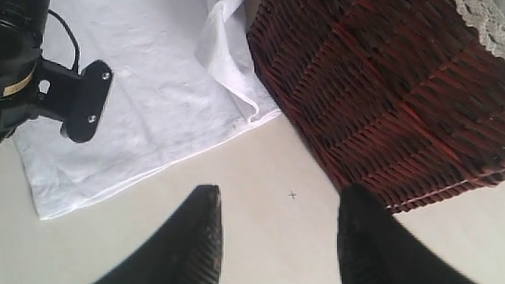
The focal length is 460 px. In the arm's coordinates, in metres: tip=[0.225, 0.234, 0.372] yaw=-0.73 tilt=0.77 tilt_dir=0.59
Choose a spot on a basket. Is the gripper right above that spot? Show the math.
Basket: pixel (395, 96)
Spot straight below the gripper: (180, 262)
Offset right in the image ≈ 0.154 m
Offset up in the image ≈ 0.127 m
Image right, in the arm's axes = (cos(yaw), sin(yaw)) = (cos(-0.73), sin(-0.73)) = (0.745, -0.667)
Image up, in the arm's axes = (-sin(yaw), cos(yaw)) = (0.667, 0.745)
Move = offset right × image right + offset up × image up = 0.154 × (0.745, -0.667) + 0.127 × (0.667, 0.745) = (0.199, -0.008) m
New position = tip + move = (0.225, 0.234) + (0.199, -0.008) = (0.424, 0.226) m
Distance to move = √(0.199² + (-0.008)²) = 0.199 m
Lined up (within 0.02 m)? 0.199 ≥ 0.02, so no
